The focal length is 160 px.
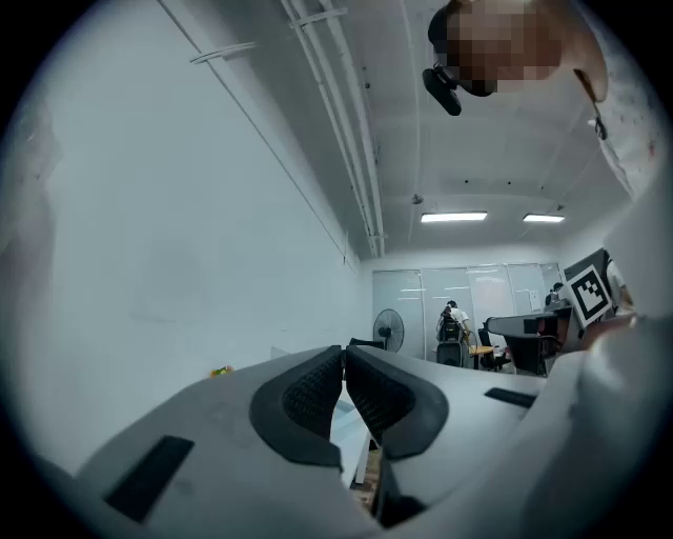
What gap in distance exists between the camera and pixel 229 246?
0.624 meters

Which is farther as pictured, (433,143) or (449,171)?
(449,171)

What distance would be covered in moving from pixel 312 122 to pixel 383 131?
1134mm

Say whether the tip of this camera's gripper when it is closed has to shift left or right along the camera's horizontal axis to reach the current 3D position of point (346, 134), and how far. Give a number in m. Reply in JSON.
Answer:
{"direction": "right", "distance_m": 0.064}

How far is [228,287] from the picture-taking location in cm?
61.1

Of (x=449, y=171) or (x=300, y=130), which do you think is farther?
(x=449, y=171)

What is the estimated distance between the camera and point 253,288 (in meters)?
0.754

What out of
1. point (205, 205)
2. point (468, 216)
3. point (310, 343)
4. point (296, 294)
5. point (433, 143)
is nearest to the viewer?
point (205, 205)

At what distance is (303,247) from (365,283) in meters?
2.446

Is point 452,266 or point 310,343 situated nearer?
point 310,343

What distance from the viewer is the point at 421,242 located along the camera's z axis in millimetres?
3483

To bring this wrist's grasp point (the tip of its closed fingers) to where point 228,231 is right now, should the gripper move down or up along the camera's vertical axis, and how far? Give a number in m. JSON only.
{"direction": "up", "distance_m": 0.225}

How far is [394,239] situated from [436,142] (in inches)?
88.18

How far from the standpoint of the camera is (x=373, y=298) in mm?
3355

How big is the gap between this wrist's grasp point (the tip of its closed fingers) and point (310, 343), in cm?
133.7

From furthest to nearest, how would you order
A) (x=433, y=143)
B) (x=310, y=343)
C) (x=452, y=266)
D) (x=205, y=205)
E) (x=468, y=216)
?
1. (x=452, y=266)
2. (x=468, y=216)
3. (x=433, y=143)
4. (x=310, y=343)
5. (x=205, y=205)

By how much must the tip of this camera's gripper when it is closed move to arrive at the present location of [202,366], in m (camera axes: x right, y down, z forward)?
(-0.526, 0.318, 0.325)

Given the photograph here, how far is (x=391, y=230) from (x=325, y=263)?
2711 mm

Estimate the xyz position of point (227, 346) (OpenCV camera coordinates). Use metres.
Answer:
(-0.480, 0.336, 0.565)

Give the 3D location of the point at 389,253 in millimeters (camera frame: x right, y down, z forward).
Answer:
(1200, -384, 3615)

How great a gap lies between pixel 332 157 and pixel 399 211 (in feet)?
6.285

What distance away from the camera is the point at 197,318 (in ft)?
1.503

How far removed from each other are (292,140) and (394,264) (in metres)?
3.059

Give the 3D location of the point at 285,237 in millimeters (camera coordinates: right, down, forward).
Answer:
(-360, -219, 1036)

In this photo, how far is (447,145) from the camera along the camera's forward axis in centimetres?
184.0

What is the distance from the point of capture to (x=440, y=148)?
1.928 m

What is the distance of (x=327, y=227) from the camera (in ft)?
5.854
